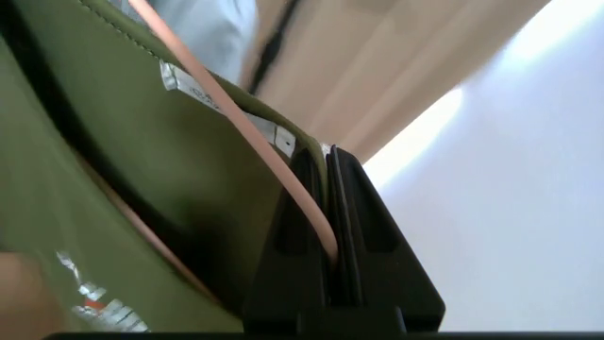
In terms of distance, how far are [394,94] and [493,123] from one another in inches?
11.82

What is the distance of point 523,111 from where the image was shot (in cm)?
80.0

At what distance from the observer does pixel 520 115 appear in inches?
31.66

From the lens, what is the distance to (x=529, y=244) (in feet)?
2.563

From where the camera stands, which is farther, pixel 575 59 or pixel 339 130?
pixel 339 130

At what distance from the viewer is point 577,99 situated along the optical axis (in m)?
0.706

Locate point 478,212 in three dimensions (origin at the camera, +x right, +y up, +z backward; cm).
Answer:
(52.3, -12.7, -89.4)

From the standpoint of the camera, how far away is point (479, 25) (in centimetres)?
80.5

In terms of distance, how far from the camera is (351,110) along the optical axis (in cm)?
107.1

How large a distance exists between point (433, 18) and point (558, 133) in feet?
1.383

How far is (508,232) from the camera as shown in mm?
826

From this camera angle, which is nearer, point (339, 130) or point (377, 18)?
point (377, 18)

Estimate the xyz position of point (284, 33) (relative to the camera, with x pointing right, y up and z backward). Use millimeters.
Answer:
(-42, 360, -805)

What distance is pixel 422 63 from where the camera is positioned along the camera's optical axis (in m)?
0.908

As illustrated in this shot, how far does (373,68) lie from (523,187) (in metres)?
0.525

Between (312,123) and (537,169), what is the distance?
0.677 metres

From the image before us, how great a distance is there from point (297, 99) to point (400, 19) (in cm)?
38.0

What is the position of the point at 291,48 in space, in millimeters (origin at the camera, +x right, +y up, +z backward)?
(-25, 334, -842)

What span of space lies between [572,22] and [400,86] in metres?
0.424

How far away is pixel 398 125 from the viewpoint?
114.4 cm
